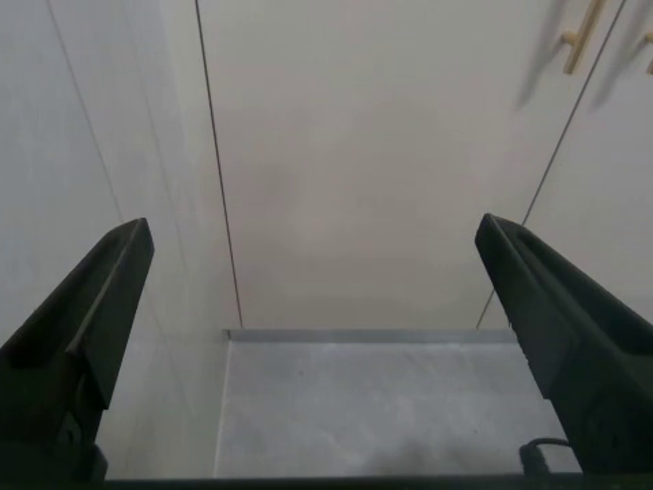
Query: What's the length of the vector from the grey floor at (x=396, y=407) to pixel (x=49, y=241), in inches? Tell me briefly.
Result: Just about 27.3 in.
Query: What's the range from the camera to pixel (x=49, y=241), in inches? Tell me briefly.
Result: Estimated at 8.2 in.
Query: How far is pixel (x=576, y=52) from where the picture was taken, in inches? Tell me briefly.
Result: Somewhere near 17.8 in.
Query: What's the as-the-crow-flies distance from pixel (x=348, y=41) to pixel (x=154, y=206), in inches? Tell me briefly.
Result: Close to 9.6 in.
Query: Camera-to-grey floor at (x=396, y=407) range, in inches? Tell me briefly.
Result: Depth: 30.8 in.
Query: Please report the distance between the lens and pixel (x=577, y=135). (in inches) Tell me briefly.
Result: Close to 21.1 in.
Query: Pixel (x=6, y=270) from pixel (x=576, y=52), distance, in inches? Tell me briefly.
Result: Close to 20.1 in.
